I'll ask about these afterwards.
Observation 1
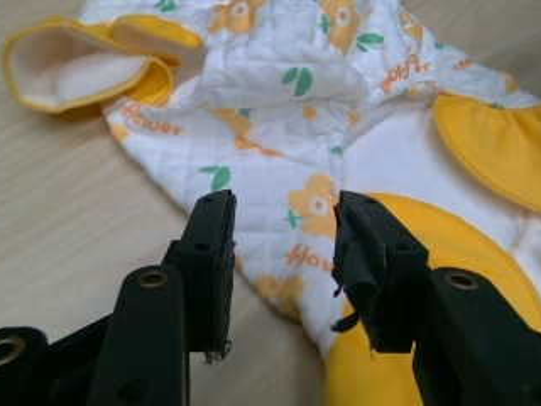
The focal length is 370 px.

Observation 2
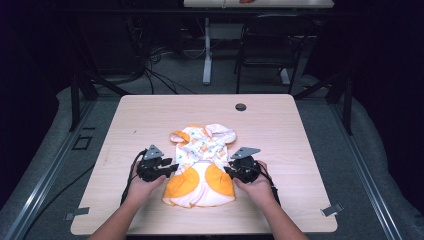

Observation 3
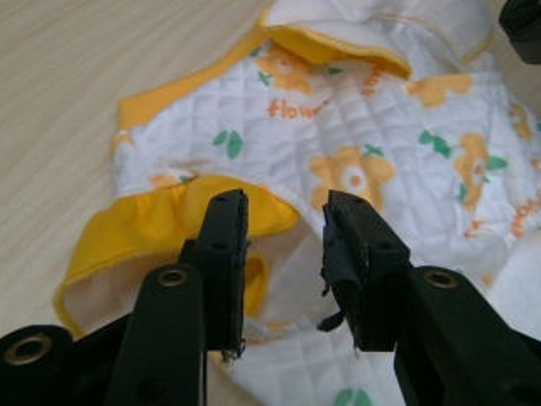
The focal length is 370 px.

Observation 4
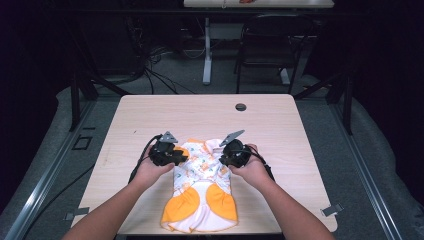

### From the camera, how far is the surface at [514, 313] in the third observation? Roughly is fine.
152 mm

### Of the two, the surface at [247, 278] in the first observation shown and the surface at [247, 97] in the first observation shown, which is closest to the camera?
The surface at [247, 278] in the first observation shown

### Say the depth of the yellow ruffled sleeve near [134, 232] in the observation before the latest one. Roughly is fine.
105 mm

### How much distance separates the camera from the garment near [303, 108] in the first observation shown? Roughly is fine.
169 mm

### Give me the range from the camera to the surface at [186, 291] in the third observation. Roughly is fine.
66 mm

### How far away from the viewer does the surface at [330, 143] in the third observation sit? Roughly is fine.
146 mm

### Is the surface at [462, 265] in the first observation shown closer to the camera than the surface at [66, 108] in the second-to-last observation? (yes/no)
Yes

